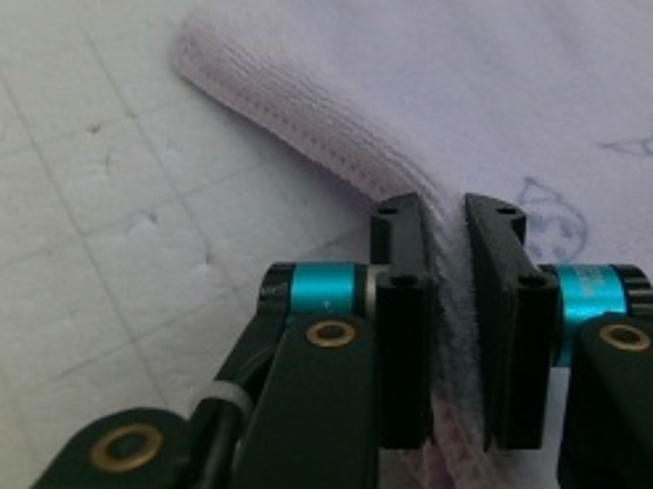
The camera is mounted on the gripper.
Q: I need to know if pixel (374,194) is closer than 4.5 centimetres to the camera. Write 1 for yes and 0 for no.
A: 0
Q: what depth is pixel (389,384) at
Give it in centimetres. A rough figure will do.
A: Approximately 8 centimetres.
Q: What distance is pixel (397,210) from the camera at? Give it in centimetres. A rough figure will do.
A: Around 10 centimetres.
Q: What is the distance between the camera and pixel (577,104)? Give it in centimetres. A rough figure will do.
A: It's about 16 centimetres away.
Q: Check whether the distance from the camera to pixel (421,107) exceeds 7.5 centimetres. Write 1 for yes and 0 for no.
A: 1
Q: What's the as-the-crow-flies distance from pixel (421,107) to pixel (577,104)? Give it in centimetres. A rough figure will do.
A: Approximately 5 centimetres.
